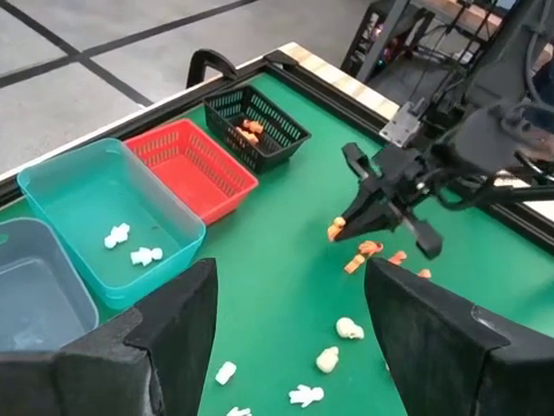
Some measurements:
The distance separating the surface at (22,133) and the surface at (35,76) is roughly 0.4m.
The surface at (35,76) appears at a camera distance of 1.8m.
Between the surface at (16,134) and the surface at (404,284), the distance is 1.9m.
